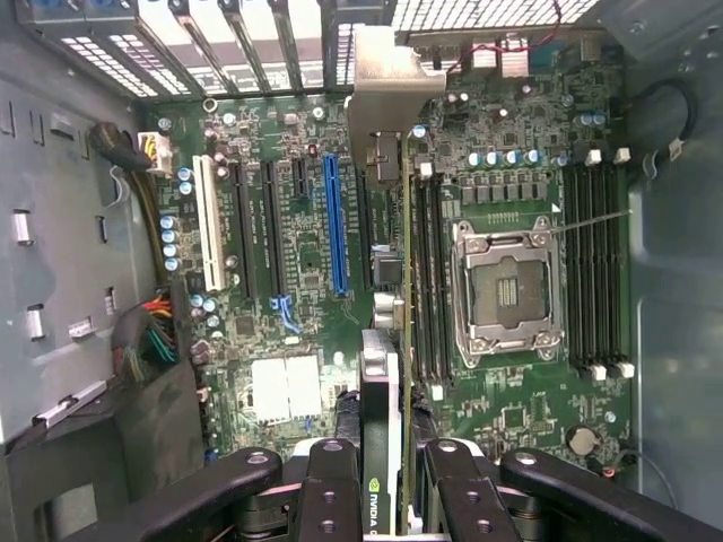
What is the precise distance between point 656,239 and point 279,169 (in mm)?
254

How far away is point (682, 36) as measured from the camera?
8.89 inches

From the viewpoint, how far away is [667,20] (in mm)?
222

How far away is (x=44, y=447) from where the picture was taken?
0.163 m

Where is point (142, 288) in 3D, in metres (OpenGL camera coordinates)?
(-0.135, -0.008, -0.274)

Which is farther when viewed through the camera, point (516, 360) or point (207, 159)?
point (516, 360)

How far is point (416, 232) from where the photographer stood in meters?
0.302

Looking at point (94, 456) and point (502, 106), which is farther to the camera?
point (502, 106)

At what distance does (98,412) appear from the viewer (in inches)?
7.44

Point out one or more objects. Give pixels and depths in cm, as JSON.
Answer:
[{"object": "CPU socket", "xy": [504, 287], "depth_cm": 30.9}, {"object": "motherboard", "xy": [306, 304], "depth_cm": 30.3}, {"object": "gpu", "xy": [383, 390], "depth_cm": 13.0}]

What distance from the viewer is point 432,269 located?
30.5cm

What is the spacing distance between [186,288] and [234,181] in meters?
0.077

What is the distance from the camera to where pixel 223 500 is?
8.6 cm

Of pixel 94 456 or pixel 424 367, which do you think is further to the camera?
pixel 424 367

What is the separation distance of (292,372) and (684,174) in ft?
0.902

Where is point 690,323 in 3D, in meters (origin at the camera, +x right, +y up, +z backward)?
(0.200, -0.029, -0.267)

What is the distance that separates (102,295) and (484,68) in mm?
255

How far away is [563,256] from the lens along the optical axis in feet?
1.023
